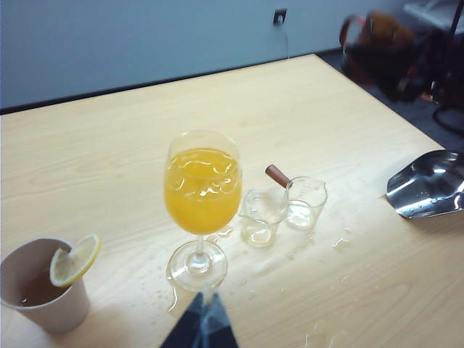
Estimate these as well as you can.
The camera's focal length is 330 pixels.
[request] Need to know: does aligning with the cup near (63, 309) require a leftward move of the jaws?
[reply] Yes
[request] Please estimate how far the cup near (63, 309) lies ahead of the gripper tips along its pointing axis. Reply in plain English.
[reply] 15.0 cm forward.
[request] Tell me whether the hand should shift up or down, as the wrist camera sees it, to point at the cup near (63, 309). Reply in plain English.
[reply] Move the hand down.
